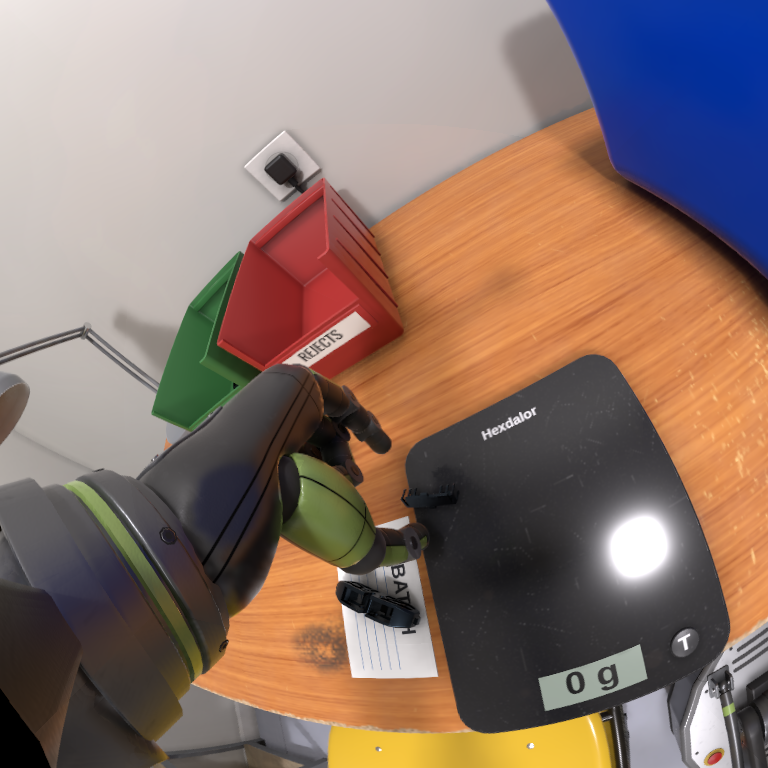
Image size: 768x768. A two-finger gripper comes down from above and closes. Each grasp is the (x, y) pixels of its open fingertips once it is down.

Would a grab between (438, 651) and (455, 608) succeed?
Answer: No

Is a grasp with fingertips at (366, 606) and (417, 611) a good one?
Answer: No

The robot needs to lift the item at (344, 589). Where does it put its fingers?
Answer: [[371, 626], [386, 579]]

